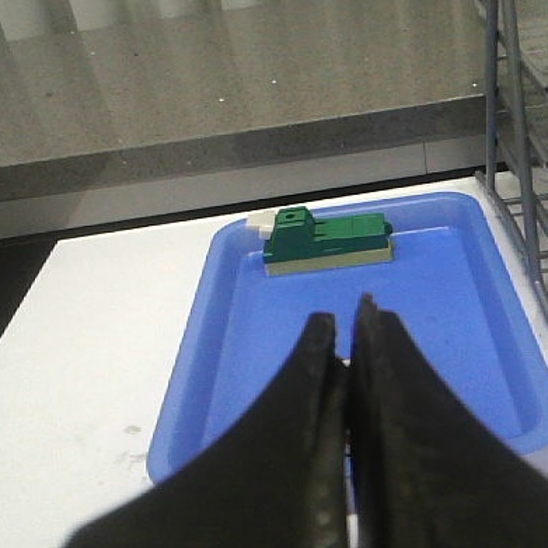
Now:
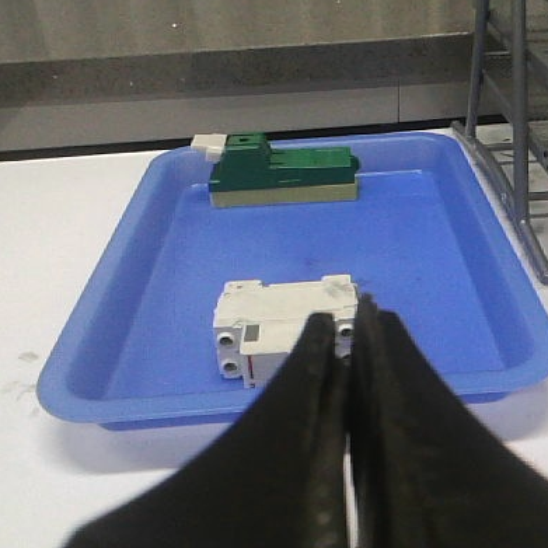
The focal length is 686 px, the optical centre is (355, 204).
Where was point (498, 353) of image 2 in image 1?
[515, 412]
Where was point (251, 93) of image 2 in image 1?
[293, 161]
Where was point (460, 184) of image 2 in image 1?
[481, 247]
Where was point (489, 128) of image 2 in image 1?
[508, 174]
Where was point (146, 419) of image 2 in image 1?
hidden
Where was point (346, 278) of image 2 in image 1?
hidden
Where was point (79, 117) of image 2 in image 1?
[146, 193]
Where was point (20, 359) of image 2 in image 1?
[126, 432]
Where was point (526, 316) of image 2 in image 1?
[535, 383]
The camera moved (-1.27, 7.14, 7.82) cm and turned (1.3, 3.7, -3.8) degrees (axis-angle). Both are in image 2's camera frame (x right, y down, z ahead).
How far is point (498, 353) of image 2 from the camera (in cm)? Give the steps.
Match in image 1: (515, 412)
Lens distortion: small
With the camera's turn undone = (515, 412) rotated by (-1.3, -3.7, 3.8) degrees = (455, 435)
Shift in y = 435 − 353 = 82 px
Pixels from centre = 435 − 204 = 231 px
Depth = (focal length × move down − pixels from centre × move ahead) ÷ shift = (686 × 7.14 − 231 × 7.82) ÷ 82 = (4898.04 − 1806.42) ÷ 82 = 3091.62 ÷ 82 = 37.7 cm
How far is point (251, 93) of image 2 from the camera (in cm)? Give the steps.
Match in image 1: (293, 161)
Lens distortion: small
With the camera's turn undone = (293, 161) rotated by (-1.3, -3.7, 3.8) degrees = (251, 171)
Shift in y = 171 − 93 = 78 px
Pixels from centre = 171 − 204 = -33 px
Depth = (focal length × move down − pixels from centre × move ahead) ÷ shift = (686 × 7.14 − (-33) × 7.82) ÷ 78 = (4898.04 − (-258.06)) ÷ 78 = 5156.1 ÷ 78 = 66.1 cm
